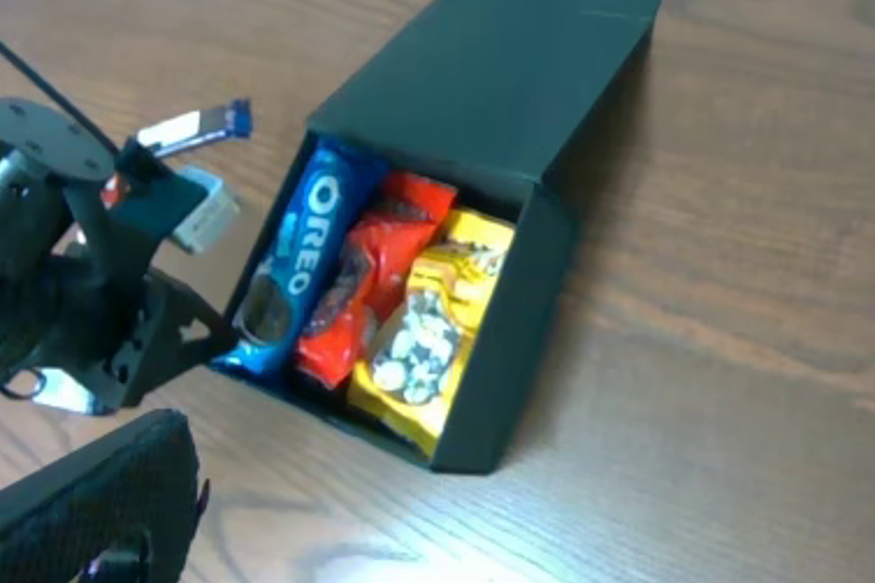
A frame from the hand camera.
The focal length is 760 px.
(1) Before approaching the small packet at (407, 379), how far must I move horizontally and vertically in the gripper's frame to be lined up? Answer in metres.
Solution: 0.095 metres left, 0.240 metres down
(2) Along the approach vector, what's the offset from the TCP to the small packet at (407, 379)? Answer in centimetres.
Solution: 31.5 centimetres
